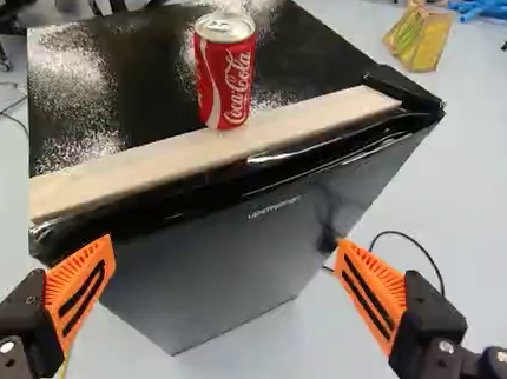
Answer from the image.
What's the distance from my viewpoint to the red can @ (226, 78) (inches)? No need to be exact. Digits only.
10
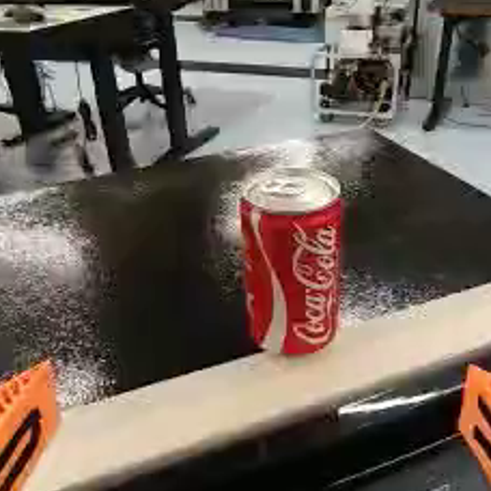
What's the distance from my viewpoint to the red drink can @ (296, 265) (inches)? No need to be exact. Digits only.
11
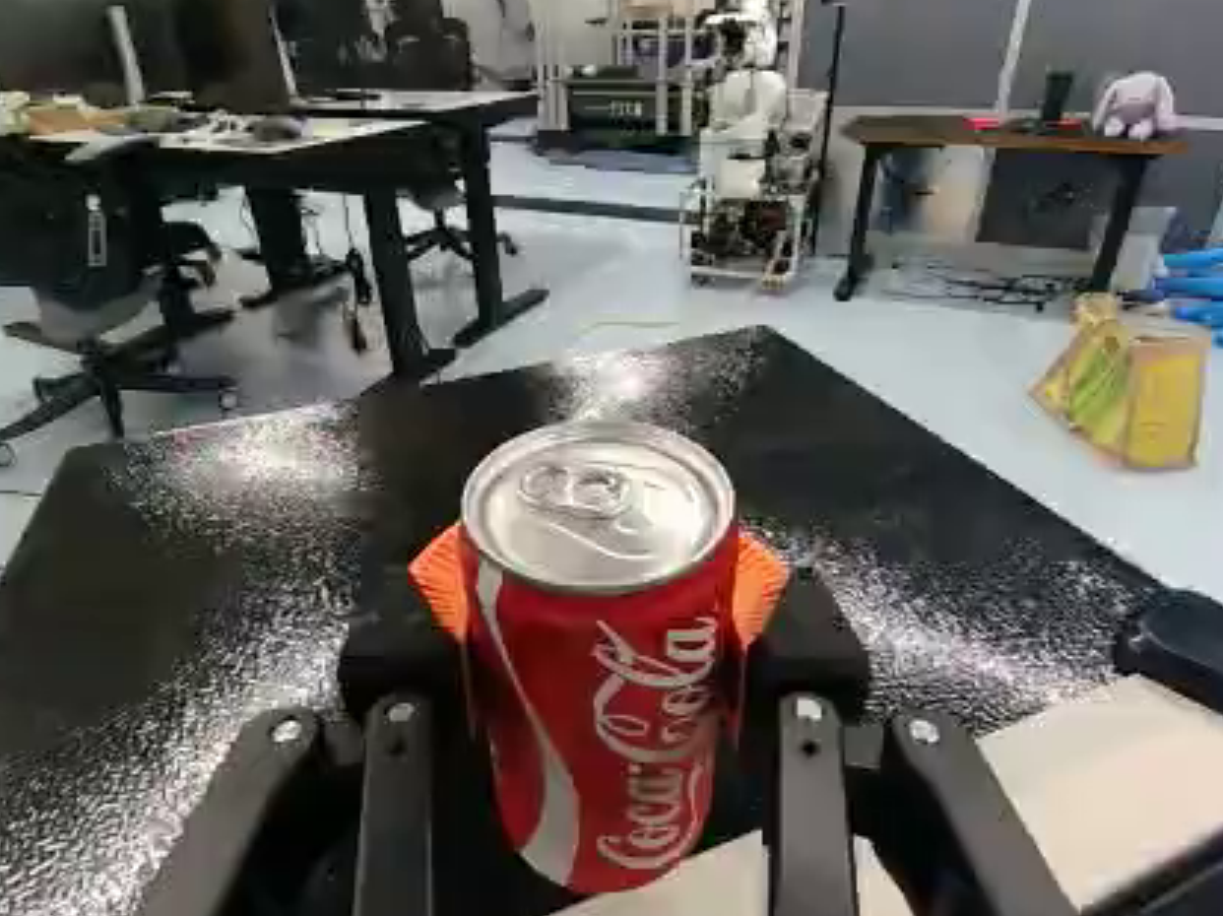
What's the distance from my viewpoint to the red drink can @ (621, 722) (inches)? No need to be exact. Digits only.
5
